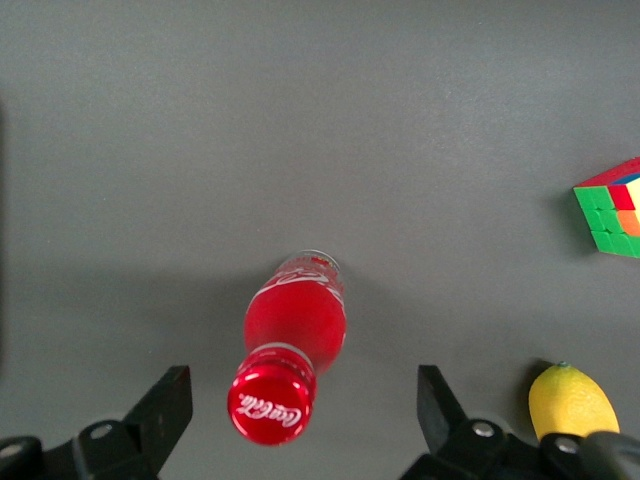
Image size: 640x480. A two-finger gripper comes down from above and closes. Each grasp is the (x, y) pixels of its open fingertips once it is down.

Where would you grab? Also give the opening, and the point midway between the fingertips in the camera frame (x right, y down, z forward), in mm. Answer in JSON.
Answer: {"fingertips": [[217, 351], [339, 385]], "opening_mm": 52, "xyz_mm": [-19, 52, 158]}

